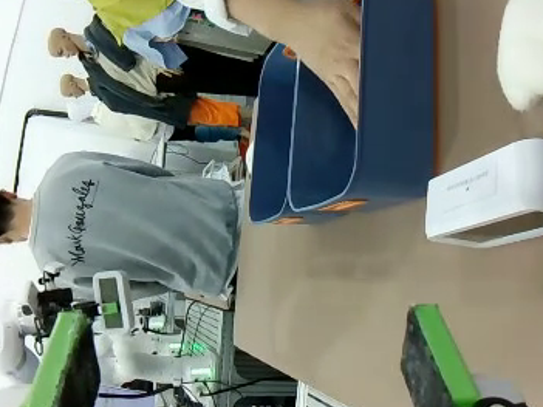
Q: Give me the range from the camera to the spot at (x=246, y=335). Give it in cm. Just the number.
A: 118.6
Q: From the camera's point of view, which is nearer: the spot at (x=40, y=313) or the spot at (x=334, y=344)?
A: spot at (x=334, y=344)
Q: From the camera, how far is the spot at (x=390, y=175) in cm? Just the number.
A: 53.2
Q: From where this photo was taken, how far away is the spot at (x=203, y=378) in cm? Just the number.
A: 218.1
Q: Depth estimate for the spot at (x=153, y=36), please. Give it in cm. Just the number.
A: 225.0
